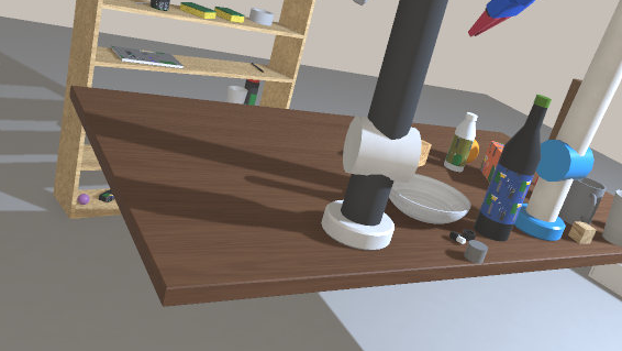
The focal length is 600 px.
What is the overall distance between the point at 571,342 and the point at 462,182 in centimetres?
132.0

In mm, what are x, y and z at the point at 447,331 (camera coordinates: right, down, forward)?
(522, 595, 2261)

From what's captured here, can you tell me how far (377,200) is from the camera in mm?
1019

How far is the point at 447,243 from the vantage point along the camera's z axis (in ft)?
3.72

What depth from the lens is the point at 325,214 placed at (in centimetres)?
105.4

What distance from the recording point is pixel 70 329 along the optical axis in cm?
182.7

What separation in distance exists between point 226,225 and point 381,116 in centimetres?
30.5

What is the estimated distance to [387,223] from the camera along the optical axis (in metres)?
1.06

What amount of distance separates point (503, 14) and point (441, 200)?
1.468ft

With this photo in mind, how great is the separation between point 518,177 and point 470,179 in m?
0.38

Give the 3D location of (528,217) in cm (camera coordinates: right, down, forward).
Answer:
(47.3, 9.1, 127.5)

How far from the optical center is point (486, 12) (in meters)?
1.36

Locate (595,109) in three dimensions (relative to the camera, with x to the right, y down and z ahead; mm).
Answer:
(579, -134, 1178)

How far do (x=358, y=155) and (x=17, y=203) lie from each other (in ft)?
6.08

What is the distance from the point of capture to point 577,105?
1.20m

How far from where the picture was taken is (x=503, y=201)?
46.20 inches

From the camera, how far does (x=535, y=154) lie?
1.14 m
